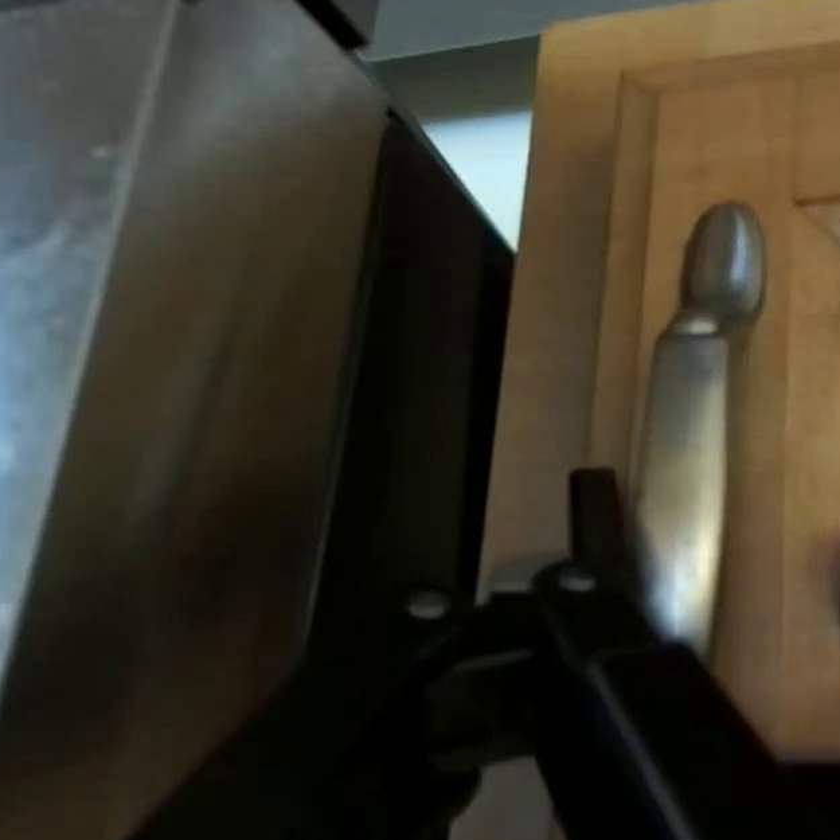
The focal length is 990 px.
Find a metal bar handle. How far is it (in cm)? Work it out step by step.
Location: (690, 426)
Edges: (644, 417), (729, 430)
Size in the image = √((729 − 644)² + (430 − 417)²) = 86 px
Physical size ≈ 1.3 cm
Distance = focal length × physical size / size in the image = 990 × 1.3 / 86 = 15.0 cm
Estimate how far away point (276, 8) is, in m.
0.147
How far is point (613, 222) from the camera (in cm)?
19.4
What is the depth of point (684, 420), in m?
0.151
